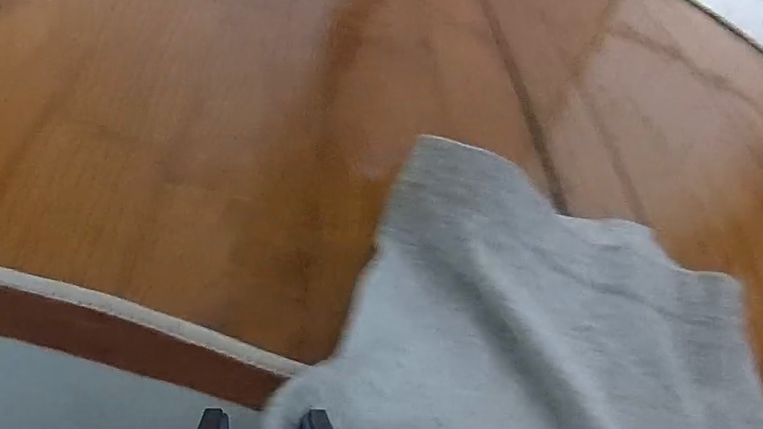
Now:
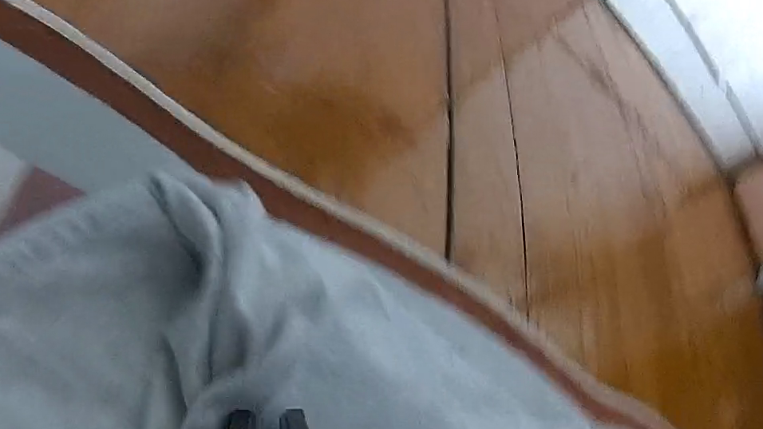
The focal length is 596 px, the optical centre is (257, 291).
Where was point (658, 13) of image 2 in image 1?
out of view
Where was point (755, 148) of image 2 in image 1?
out of view
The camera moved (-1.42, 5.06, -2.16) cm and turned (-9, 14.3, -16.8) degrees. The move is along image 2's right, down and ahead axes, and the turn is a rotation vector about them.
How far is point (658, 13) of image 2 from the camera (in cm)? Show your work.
Match in image 1: out of view, so can't triangulate
Estimated depth: about 91.0 cm
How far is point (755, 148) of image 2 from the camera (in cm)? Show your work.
Match in image 1: out of view, so can't triangulate
Estimated depth: about 105.5 cm
